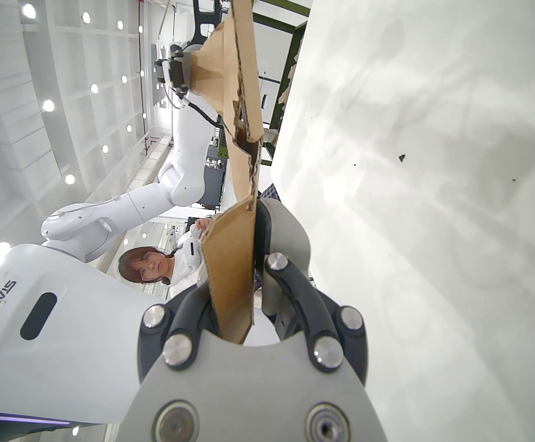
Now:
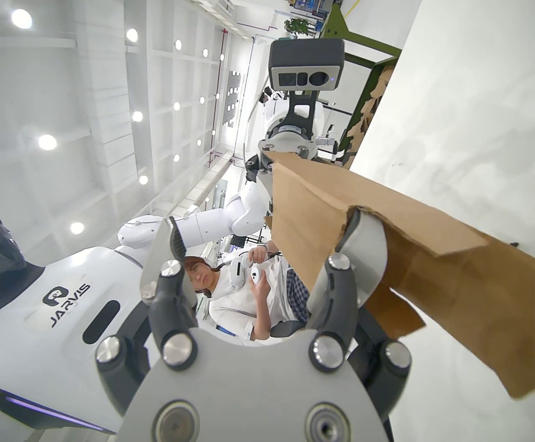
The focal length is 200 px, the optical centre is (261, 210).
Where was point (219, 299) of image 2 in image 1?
[178, 283]
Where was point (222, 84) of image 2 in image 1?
[145, 59]
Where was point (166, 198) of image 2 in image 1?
[103, 195]
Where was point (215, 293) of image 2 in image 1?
[173, 278]
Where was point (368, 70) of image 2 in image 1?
[290, 35]
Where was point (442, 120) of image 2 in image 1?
[344, 68]
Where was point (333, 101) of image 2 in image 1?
[263, 70]
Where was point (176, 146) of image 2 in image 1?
[102, 135]
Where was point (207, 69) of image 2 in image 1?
[125, 43]
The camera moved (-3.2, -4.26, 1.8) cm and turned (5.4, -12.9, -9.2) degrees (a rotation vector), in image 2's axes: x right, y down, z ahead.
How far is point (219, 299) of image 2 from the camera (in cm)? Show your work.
In image 1: (178, 283)
Lens distortion: small
Without the rotation = (178, 283) rotated by (-5.4, 12.9, 9.2) degrees = (214, 289)
Parallax in y = 289 - 299 = -10 px
Pixels from centre = 289 - 210 = 79 px
Depth = (focal length * move down - pixels from centre * move ahead) / parallax = (200 * (-4.26) - 79 * 1.8) / (-10) = (-852 - 142.2) / (-10) = -994.2 / (-10) = 99.4 cm
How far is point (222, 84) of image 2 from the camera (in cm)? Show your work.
In image 1: (145, 59)
Lens distortion: too large to triangulate
Depth: about 641.1 cm
